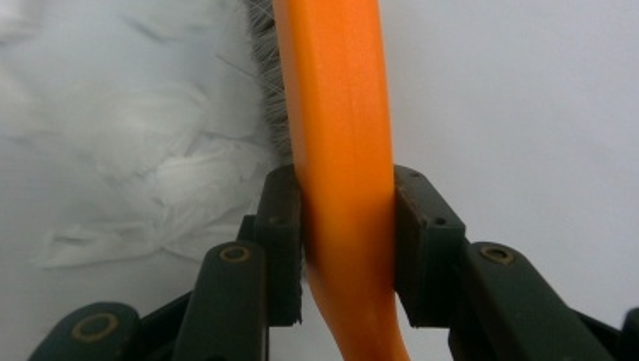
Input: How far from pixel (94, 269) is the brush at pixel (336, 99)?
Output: roughly 0.115 meters
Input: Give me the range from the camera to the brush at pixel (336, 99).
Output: roughly 0.081 meters
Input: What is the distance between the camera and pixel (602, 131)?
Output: roughly 0.199 meters
